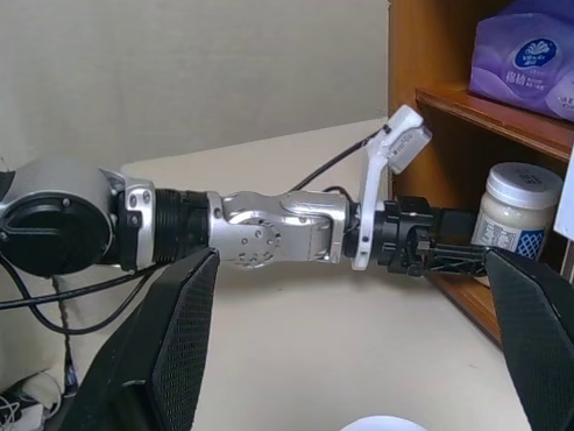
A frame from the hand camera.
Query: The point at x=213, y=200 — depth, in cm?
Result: 33.5 centimetres
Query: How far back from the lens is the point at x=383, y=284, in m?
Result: 0.402 metres
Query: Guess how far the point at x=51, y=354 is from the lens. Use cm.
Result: 109.4 centimetres
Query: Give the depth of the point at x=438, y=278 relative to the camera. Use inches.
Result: 14.8 inches
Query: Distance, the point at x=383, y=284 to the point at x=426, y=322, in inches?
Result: 2.3 inches
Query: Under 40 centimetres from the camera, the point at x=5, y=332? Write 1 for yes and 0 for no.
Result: 0
